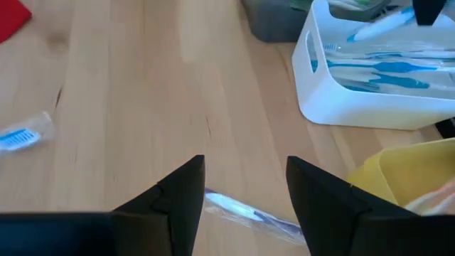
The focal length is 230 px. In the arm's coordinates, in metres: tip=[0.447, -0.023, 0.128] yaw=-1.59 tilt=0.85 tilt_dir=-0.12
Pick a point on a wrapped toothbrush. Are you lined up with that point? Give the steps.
Wrapped toothbrush: at (244, 212)
Going straight down, the gripper lands at: (221, 209)
Error right in the image ≈ 0.023 m
Error up in the image ≈ -0.004 m
Image right, in the arm's axes = (cos(yaw), sin(yaw)) = (cos(-1.59), sin(-1.59)) = (-0.019, -1.000)
Image up, in the arm's axes = (-sin(yaw), cos(yaw)) = (1.000, -0.019)
Move = error right × image right + error up × image up = 0.023 × (-0.019, -1.000) + (-0.004) × (1.000, -0.019) = (-0.004, -0.023) m
Target = tip + move = (0.447, -0.023) + (-0.004, -0.023) = (0.443, -0.046) m
Length of the move = √((-0.004)² + (-0.023)²) = 0.023 m
Lined up (within 0.02 m)? 0.023 ≥ 0.02, so no
